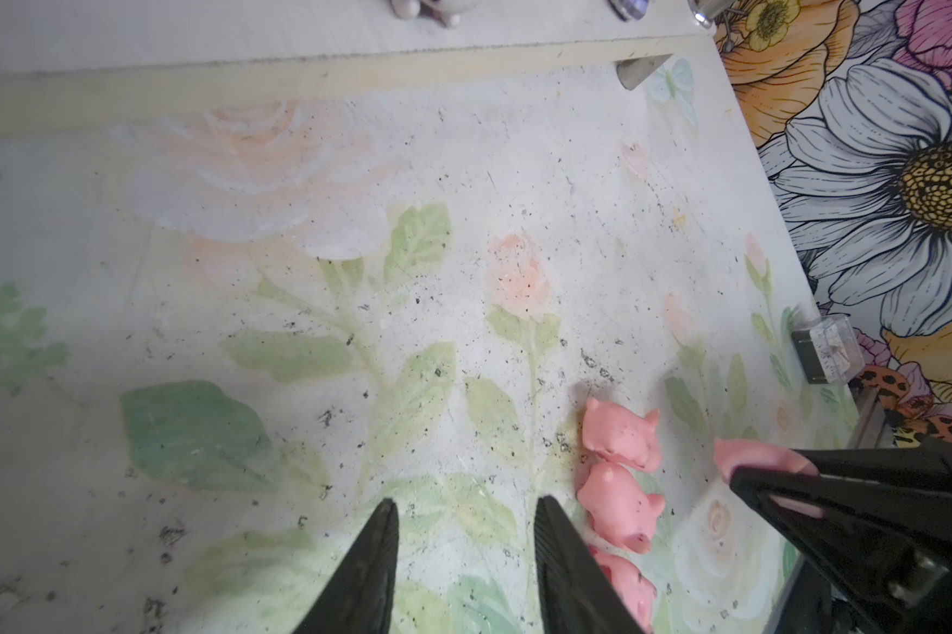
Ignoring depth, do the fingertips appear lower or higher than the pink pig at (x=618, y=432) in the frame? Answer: lower
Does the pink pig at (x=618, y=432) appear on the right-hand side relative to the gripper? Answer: yes
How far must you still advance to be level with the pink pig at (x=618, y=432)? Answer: 83 millimetres
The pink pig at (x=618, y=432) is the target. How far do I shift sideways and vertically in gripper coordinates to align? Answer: right 80 millimetres, then down 50 millimetres
